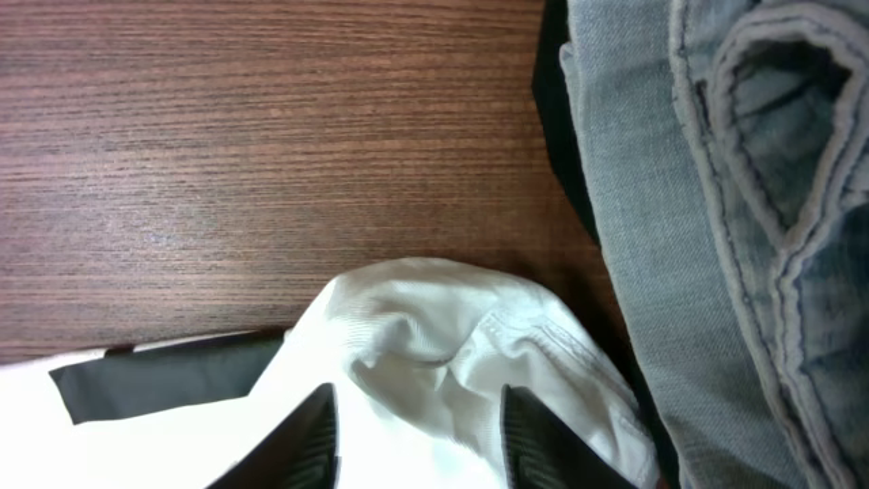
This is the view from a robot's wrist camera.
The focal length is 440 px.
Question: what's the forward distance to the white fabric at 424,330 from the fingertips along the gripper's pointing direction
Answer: About 1.3 in, forward only.

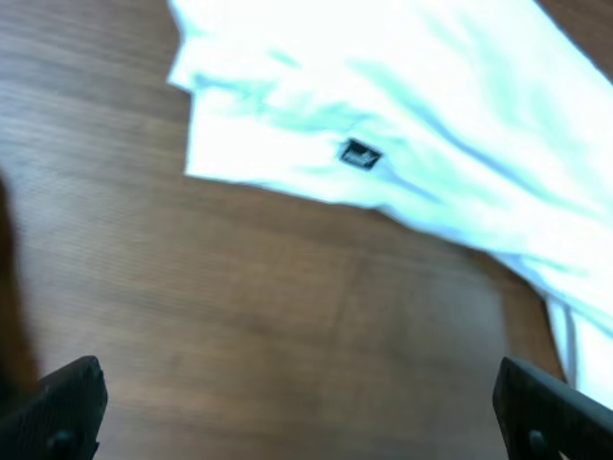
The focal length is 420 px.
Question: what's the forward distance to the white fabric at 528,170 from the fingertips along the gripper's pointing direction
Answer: About 4.7 in, forward only.

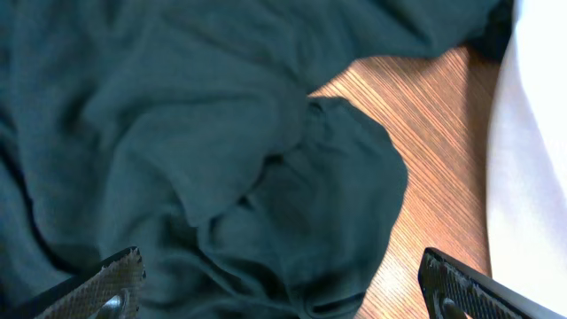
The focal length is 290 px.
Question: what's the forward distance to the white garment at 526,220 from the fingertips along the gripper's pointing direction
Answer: About 4.8 in, forward only.

